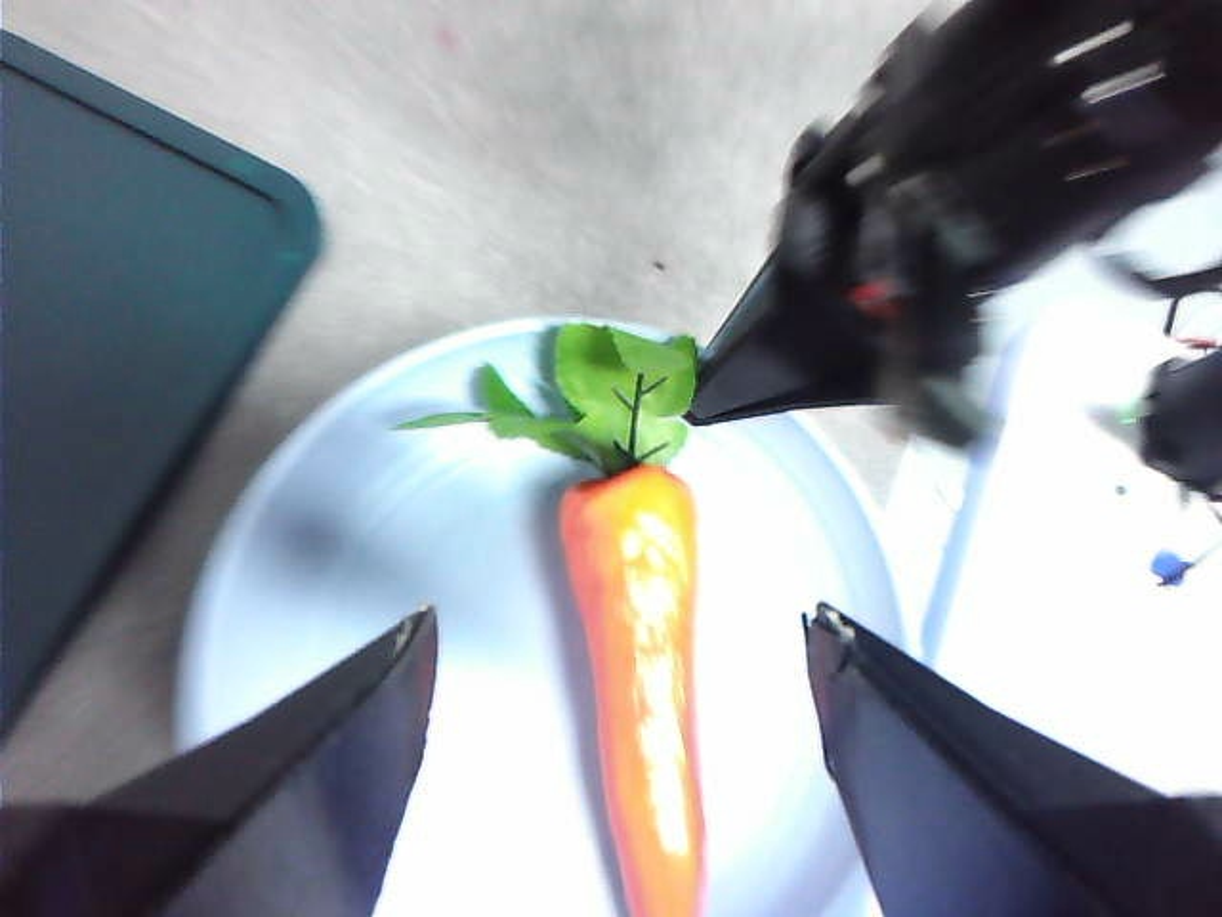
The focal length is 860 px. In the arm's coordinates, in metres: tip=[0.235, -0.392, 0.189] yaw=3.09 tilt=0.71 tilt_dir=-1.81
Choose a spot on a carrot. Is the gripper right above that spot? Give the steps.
Carrot: at (640, 707)
Where the gripper would land: (547, 708)
Gap right in the image ≈ 0.026 m
Gap up in the image ≈ -0.002 m
Image right, in the arm's axes = (cos(yaw), sin(yaw)) = (cos(3.09), sin(3.09)) = (-0.999, 0.052)
Image up, in the arm's axes = (-sin(yaw), cos(yaw)) = (-0.052, -0.999)
Move = gap right × image right + gap up × image up = 0.026 × (-0.999, 0.052) + (-0.002) × (-0.052, -0.999) = (-0.026, 0.003) m
Goal = tip + move = (0.235, -0.392) + (-0.026, 0.003) = (0.209, -0.389) m
Length of the move = √((-0.026)² + 0.003²) = 0.026 m
Lined up (within 0.02 m)? 0.026 ≥ 0.02, so no
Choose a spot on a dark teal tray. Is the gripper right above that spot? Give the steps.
Dark teal tray: at (115, 325)
Where the gripper would land: (547, 708)
Gap right in the image ≈ -0.155 m
Gap up in the image ≈ 0.129 m
Image right, in the arm's axes = (cos(yaw), sin(yaw)) = (cos(3.09), sin(3.09)) = (-0.999, 0.052)
Image up, in the arm's axes = (-sin(yaw), cos(yaw)) = (-0.052, -0.999)
Move = gap right × image right + gap up × image up = -0.155 × (-0.999, 0.052) + 0.129 × (-0.052, -0.999) = (0.148, -0.137) m
Goal = tip + move = (0.235, -0.392) + (0.148, -0.137) = (0.383, -0.529) m
Length of the move = √(0.148² + (-0.137)²) = 0.202 m
Lined up (within 0.02 m)? 0.202 ≥ 0.02, so no
